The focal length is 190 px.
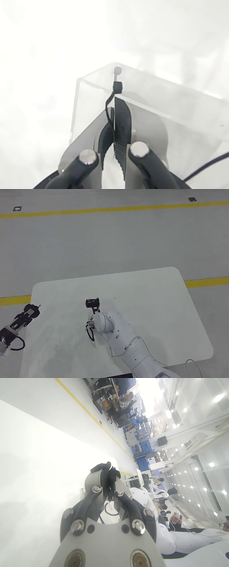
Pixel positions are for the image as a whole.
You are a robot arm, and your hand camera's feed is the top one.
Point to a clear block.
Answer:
(197, 115)

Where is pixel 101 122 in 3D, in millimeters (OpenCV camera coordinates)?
(-8, 17, 110)

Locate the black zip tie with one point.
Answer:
(118, 86)

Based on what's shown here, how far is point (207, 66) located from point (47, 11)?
116 millimetres

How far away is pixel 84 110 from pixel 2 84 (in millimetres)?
96

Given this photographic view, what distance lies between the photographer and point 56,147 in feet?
0.615

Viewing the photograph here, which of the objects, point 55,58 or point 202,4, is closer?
point 202,4

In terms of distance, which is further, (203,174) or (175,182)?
(203,174)

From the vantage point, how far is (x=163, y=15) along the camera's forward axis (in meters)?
0.109

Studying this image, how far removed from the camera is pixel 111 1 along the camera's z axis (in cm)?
11.8

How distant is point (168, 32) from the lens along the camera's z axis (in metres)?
0.111

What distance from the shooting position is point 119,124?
0.362 ft

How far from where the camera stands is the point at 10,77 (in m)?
0.179

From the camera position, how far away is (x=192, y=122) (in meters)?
0.122

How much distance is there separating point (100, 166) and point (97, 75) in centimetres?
7.3

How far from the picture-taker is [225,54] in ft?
0.338

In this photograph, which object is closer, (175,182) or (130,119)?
(175,182)

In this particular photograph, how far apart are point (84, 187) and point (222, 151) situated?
0.094 metres

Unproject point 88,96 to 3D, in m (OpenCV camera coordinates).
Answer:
(-0.021, 0.002, 0.150)
